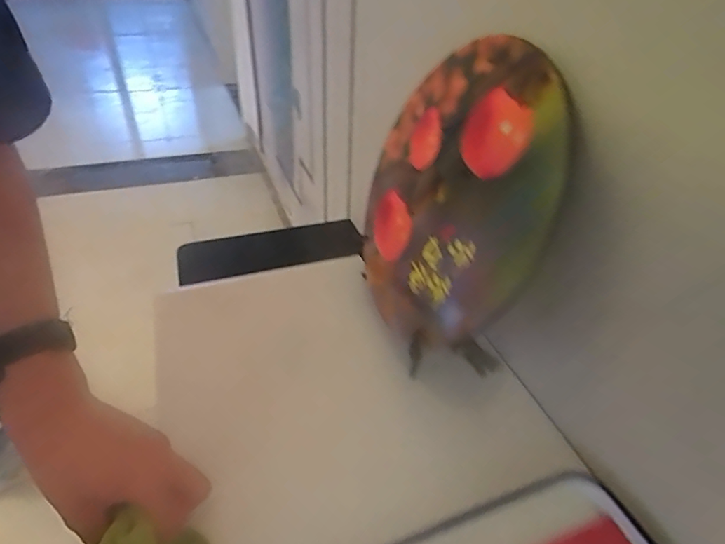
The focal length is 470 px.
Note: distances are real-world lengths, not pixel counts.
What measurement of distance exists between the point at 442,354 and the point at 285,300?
0.696 feet

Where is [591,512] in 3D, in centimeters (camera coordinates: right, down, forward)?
(17.8, 18.7, 36.2)

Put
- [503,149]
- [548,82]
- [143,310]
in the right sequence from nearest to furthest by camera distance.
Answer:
[548,82] < [503,149] < [143,310]

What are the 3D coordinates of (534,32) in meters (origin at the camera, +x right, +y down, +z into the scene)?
(0.143, -0.200, 0.388)

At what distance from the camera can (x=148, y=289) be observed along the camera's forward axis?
5.219 ft

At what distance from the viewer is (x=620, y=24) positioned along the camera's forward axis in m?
0.262

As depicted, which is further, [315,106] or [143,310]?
[143,310]

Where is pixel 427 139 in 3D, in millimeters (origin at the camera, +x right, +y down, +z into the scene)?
(65, -134, 469)

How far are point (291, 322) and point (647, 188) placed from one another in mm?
402

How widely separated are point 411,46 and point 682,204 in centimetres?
45.7

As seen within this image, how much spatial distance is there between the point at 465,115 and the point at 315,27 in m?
0.641

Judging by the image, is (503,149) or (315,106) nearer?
(503,149)

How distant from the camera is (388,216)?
0.523 m

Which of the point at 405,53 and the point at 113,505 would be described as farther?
the point at 405,53

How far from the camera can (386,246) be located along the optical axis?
0.515m

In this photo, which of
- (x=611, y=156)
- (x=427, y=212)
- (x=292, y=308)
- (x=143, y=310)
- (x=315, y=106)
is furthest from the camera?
(x=143, y=310)

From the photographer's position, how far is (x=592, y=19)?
293mm

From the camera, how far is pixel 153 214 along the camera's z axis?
1.687 m

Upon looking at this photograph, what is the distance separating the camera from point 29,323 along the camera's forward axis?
31.3 centimetres

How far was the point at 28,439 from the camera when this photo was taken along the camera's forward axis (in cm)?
29.8

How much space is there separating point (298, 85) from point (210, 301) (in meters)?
0.761

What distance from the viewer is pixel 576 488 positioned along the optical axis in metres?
0.370

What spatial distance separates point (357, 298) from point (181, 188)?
1.475 metres
